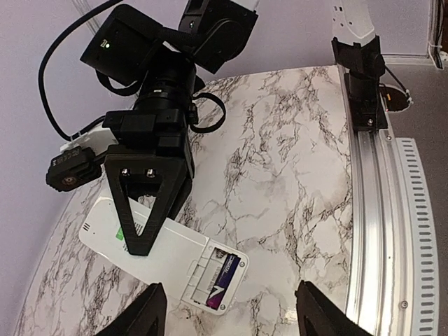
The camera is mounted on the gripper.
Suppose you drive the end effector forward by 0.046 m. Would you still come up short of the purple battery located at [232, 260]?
Yes

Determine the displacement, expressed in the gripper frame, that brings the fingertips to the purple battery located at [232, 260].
0.002 m to the right / 0.042 m down / 0.064 m forward

